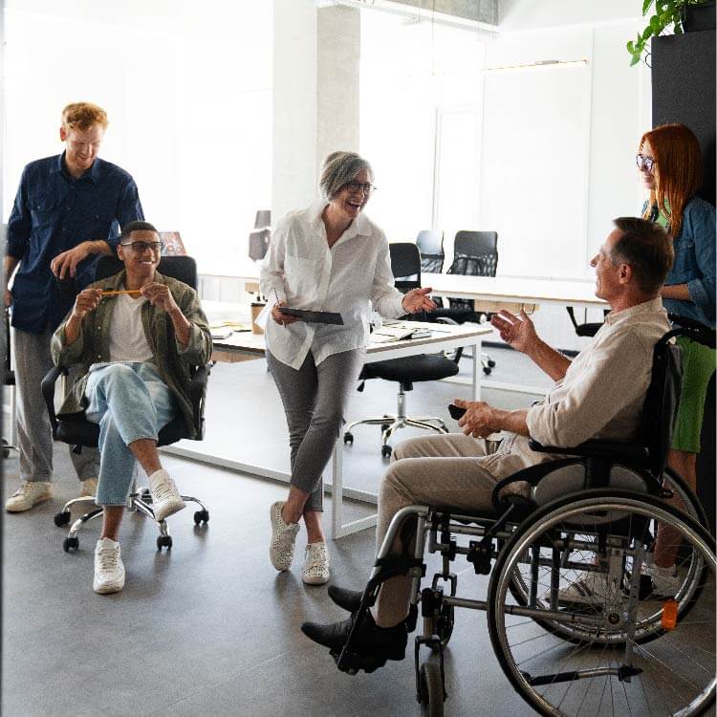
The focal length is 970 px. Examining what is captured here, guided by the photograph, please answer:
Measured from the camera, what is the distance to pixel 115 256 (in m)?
3.75

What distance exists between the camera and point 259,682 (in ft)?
8.48

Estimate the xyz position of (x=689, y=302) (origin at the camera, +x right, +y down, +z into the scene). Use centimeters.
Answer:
(106, -18, 310)

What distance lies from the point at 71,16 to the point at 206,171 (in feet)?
8.14

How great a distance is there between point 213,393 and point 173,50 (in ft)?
17.2

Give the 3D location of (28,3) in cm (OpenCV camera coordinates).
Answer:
(-298, -320, 878)

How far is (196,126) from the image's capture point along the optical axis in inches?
437

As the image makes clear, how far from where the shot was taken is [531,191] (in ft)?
28.8

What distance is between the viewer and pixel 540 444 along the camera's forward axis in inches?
91.0

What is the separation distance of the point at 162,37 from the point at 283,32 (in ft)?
12.2

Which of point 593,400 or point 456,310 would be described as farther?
point 456,310

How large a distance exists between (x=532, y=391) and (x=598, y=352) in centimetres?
456

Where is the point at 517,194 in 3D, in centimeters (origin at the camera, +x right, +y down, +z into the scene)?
(145, -149, 885)

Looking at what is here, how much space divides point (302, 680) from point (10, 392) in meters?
3.42

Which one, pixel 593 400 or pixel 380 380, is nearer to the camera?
pixel 593 400

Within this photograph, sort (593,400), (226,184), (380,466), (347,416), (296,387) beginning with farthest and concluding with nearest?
1. (226,184)
2. (347,416)
3. (380,466)
4. (296,387)
5. (593,400)

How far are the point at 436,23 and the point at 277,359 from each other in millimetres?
5763

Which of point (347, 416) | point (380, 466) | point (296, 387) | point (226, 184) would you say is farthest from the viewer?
point (226, 184)

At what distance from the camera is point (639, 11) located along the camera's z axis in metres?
8.00

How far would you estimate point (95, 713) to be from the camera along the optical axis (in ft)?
7.91

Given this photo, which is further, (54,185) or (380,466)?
(380,466)

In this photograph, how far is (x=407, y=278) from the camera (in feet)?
18.8

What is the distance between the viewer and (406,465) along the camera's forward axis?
2432 mm
